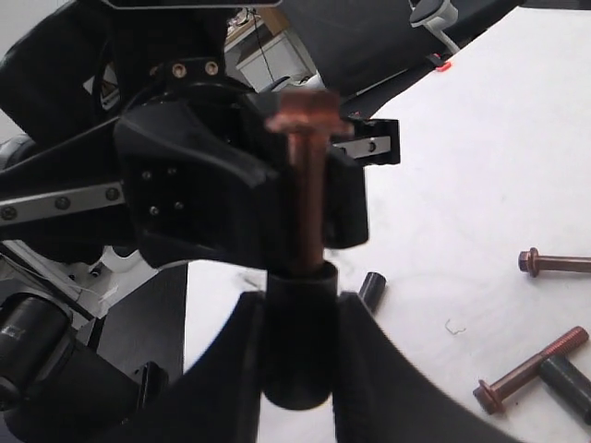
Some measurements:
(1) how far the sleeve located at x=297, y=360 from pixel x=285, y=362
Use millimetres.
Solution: 3
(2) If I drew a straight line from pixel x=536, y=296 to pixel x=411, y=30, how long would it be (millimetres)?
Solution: 1258
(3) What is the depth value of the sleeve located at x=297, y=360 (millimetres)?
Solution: 102
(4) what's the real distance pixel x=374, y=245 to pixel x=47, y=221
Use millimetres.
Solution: 339
